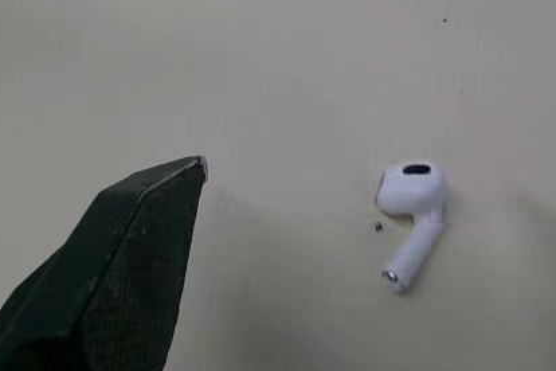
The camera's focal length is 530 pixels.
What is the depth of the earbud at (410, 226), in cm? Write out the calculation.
True span: about 3.1 cm
Opposite edges: (410, 161), (410, 285)
Apparent span = 285 - 161 = 124 px
Distance = focal length * true span / apparent span = 530 * 3.1 / 124 = 13.2 cm
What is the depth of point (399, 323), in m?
0.12
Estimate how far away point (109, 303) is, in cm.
6.2
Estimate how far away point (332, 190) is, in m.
0.14
